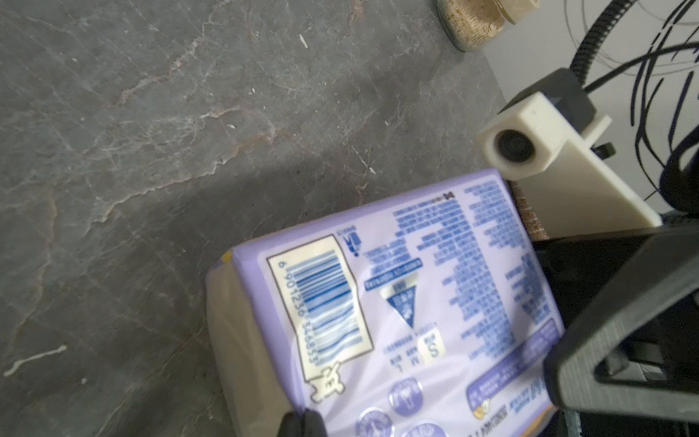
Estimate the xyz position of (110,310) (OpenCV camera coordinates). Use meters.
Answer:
(-0.083, 0.030, 0.103)

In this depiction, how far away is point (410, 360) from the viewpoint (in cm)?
10.4

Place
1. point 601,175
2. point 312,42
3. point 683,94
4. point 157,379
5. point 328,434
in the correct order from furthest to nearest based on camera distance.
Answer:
point 683,94
point 312,42
point 601,175
point 157,379
point 328,434

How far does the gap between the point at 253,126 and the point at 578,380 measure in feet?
0.545

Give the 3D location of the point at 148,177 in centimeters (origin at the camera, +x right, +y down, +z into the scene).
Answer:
(-8.1, -1.6, 12.4)

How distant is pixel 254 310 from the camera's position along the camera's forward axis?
0.083m

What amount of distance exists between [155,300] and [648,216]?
8.37 inches

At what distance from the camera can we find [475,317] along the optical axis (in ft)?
0.413

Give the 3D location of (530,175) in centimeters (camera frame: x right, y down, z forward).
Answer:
(8.1, -1.8, 16.8)

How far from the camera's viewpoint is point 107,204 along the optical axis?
111 millimetres

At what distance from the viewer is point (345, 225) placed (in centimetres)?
10.6

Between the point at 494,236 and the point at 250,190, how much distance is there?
10.9cm

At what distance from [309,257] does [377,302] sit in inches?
1.01

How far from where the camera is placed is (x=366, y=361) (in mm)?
95

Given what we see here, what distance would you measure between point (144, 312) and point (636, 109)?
22.86 inches

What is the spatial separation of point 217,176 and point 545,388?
0.492 ft

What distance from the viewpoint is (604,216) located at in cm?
17.7

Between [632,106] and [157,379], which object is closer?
[157,379]

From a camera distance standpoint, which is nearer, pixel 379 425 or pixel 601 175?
pixel 379 425

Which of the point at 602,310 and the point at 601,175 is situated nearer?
the point at 602,310

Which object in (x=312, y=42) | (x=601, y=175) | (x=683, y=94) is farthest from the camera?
(x=683, y=94)

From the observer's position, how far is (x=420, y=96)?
1.028ft

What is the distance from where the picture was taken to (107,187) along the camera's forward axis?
113mm
